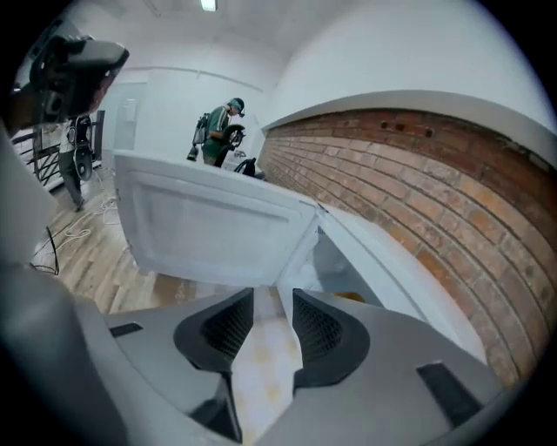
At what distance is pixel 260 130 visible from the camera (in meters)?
2.159

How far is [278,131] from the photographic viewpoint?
1.589m

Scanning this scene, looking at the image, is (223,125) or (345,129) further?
(223,125)

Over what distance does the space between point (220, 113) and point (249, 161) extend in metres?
0.743

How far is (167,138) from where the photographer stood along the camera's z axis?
5.937 feet

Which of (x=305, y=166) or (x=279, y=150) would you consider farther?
(x=279, y=150)

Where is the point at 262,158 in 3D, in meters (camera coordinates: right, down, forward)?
(-0.244, -1.124, 2.117)

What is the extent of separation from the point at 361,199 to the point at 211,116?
182.2 centimetres

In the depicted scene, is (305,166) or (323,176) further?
(305,166)

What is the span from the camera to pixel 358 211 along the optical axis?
0.472 m

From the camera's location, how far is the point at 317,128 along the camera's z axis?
0.808m

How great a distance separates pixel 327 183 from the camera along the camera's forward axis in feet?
2.144

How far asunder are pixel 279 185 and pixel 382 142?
929mm

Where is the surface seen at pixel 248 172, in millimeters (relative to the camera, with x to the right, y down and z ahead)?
(-306, -550, 1362)

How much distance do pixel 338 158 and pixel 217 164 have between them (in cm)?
70.9

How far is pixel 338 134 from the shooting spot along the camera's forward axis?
2.020ft

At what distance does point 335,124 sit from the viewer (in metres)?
0.639

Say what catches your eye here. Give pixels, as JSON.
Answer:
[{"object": "door", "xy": [210, 230]}, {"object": "container", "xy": [349, 298]}]
